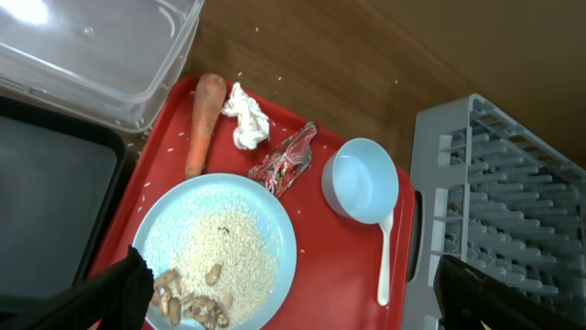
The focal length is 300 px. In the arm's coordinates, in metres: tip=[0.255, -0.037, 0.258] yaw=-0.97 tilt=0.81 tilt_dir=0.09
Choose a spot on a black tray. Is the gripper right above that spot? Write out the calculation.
Black tray: pixel (61, 152)
Spot straight below the gripper: (181, 244)
Error right in the picture ≈ -0.122 m
Error up in the picture ≈ 0.089 m
Picture right, in the arm's axes = (cos(yaw), sin(yaw)) = (cos(-0.97), sin(-0.97)) = (0.565, -0.825)
Picture up, in the arm's axes = (-sin(yaw), cos(yaw)) = (0.825, 0.565)
Move = error right × picture right + error up × picture up = -0.122 × (0.565, -0.825) + 0.089 × (0.825, 0.565) = (0.004, 0.151) m
Goal = tip + move = (0.255, -0.037) + (0.004, 0.151) = (0.259, 0.114) m
Length of the move = √(0.004² + 0.151²) = 0.151 m
Lined up (within 0.02 m)? 0.151 ≥ 0.02, so no
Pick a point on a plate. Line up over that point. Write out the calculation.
Plate: pixel (211, 191)
Spot straight below the gripper: (181, 244)
Error right in the picture ≈ 0.028 m
Error up in the picture ≈ 0.062 m
Picture right, in the arm's axes = (cos(yaw), sin(yaw)) = (cos(-0.97), sin(-0.97)) = (0.565, -0.825)
Picture up, in the arm's axes = (-sin(yaw), cos(yaw)) = (0.825, 0.565)
Move = error right × picture right + error up × picture up = 0.028 × (0.565, -0.825) + 0.062 × (0.825, 0.565) = (0.067, 0.012) m
Goal = tip + move = (0.255, -0.037) + (0.067, 0.012) = (0.322, -0.025) m
Length of the move = √(0.067² + 0.012²) = 0.068 m
Lined up before the move (within 0.02 m)? 0.068 ≥ 0.02, so no
